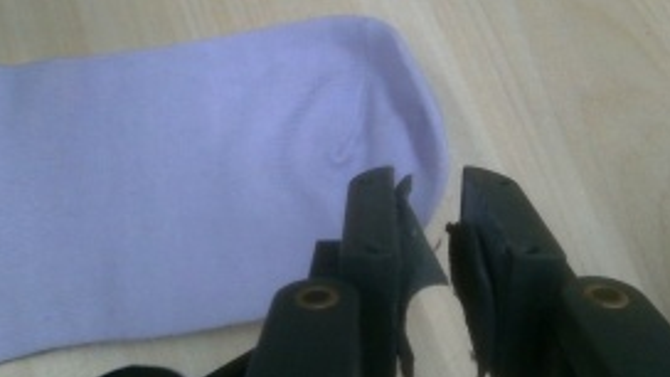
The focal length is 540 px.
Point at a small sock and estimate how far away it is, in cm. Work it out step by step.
Location: (102, 193)
Edges: (131, 53), (156, 335)
Size in pixels = sqrt((156 - 131)^2 + (335 - 53)^2) = 283 px
Actual size: about 8.3 cm
Distance from the camera = focal length * actual size / size in pixels = 540 * 8.3 / 283 = 15.8 cm
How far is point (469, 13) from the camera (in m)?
0.17
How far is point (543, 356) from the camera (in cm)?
7.5
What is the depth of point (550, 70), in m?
0.16
